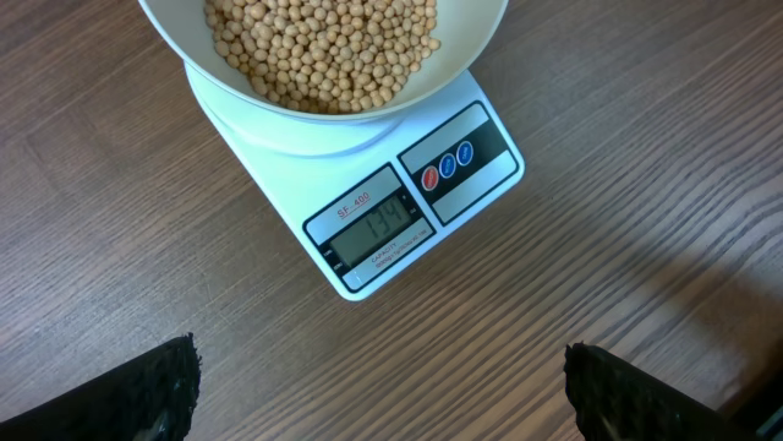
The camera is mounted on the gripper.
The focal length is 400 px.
I need to line up with the white scale at pixel (371, 200). How far sideways? Use a full sentence. Answer: Centering the tool tip on the white scale at pixel (371, 200) calls for a sideways translation of 0.5 in left.
distance from fingertips to the bowl at pixel (469, 17)? Use a full sentence. Answer: The separation between the fingertips and the bowl at pixel (469, 17) measures 7.4 in.
How far ahead of your fingertips is the display at pixel (384, 221), counting only the way the gripper faces? Use a full sentence. Answer: For the fingertips to be even with the display at pixel (384, 221), the arm must advance 6.2 in.
Given the gripper's current pointing direction, how far ahead of the fingertips is the white scale at pixel (371, 200)? Use a full sentence. Answer: The approach-axis offset between the TCP and the white scale at pixel (371, 200) is 6.2 in.
